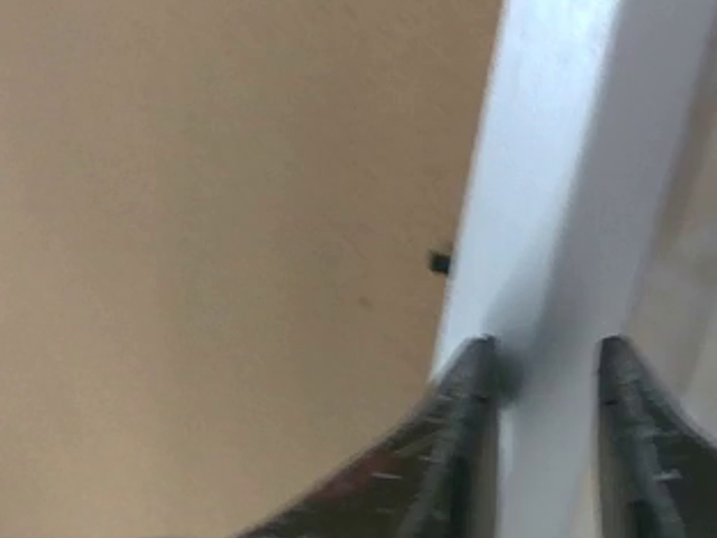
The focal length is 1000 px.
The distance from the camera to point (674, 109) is 13.5 centimetres.
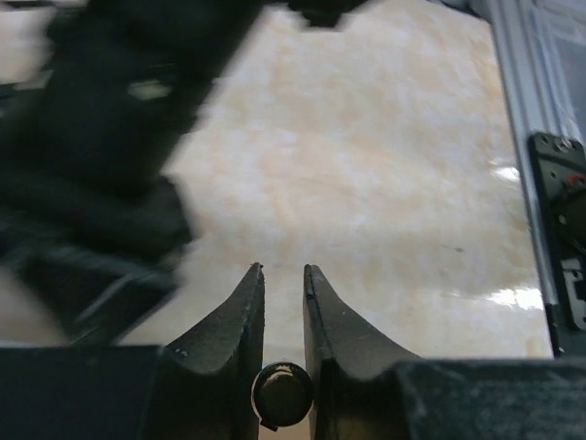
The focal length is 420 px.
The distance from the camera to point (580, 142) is 46.2 centimetres.
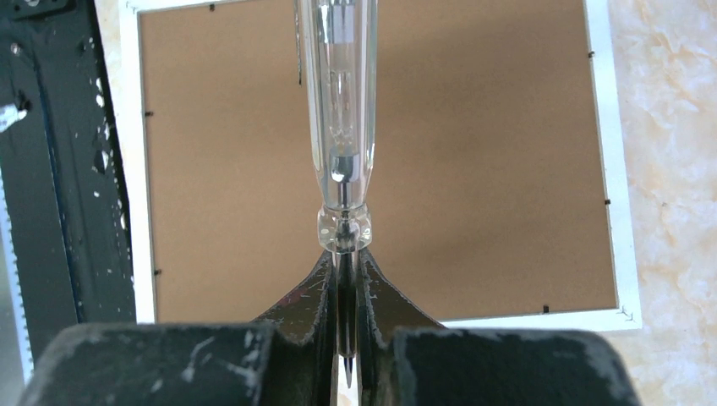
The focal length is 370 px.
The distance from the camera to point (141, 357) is 3.3 centimetres.
